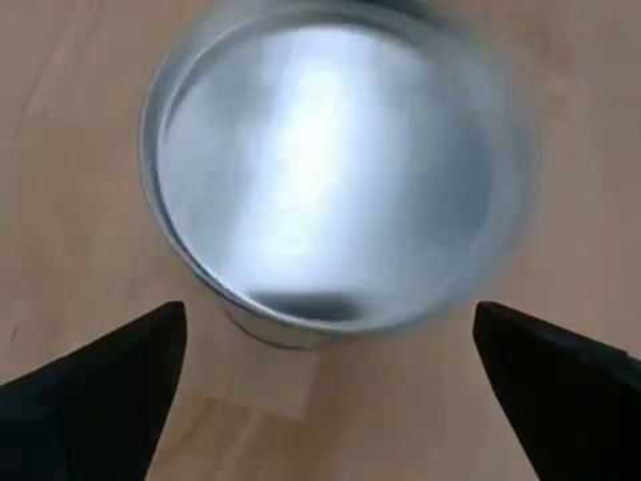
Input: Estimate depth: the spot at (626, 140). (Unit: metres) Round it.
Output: Its depth is about 0.20 metres.
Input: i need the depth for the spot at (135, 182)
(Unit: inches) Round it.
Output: About 6 inches.
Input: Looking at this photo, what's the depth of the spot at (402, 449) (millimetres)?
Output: I'd say 153 millimetres.
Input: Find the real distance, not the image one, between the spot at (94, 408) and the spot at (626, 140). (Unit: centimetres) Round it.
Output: Around 23 centimetres.
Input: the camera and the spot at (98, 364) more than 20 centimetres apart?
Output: no
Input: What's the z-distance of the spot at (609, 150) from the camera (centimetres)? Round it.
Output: 19 centimetres from the camera.
